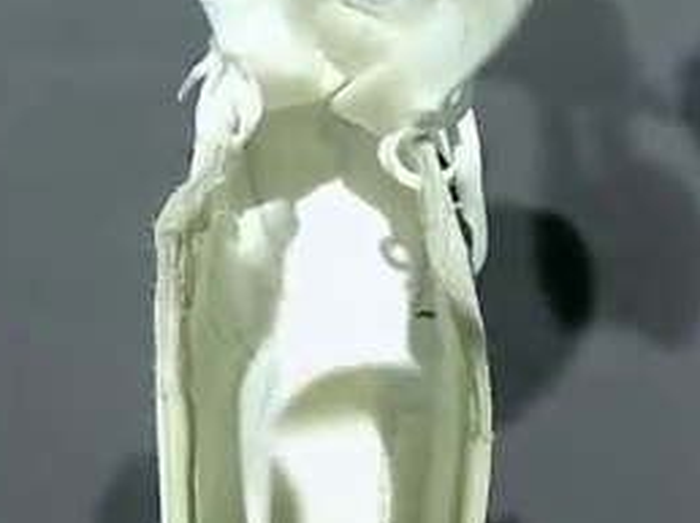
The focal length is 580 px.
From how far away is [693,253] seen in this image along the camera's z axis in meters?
0.247

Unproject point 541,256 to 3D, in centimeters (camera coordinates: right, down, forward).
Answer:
(8.2, -0.4, 23.8)

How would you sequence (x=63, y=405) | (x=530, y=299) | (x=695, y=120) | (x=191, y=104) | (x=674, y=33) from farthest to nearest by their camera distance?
(x=674, y=33), (x=695, y=120), (x=191, y=104), (x=530, y=299), (x=63, y=405)

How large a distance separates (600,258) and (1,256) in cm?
26.5

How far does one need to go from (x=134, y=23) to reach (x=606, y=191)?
0.820 ft

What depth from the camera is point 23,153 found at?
239 mm

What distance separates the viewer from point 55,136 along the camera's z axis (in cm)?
24.3

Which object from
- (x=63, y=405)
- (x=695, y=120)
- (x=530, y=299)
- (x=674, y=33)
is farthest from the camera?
(x=674, y=33)

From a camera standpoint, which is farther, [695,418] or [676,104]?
[676,104]

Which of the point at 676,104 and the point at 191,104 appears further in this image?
the point at 676,104

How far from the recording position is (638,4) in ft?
1.019

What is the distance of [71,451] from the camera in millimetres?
194

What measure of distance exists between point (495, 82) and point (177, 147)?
153mm

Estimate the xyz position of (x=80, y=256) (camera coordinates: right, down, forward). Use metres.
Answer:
(-0.112, -0.006, 0.223)

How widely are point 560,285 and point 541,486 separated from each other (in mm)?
84

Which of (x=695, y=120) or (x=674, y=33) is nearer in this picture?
(x=695, y=120)

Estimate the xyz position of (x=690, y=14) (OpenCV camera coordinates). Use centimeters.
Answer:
(22.7, -17.9, 31.6)

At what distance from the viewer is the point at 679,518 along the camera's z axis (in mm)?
201

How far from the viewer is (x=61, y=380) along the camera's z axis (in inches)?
8.02

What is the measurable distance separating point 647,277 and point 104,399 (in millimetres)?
238

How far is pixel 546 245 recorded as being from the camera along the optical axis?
0.787 feet

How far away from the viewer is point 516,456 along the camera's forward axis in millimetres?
206

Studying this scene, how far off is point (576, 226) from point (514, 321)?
5.7 cm
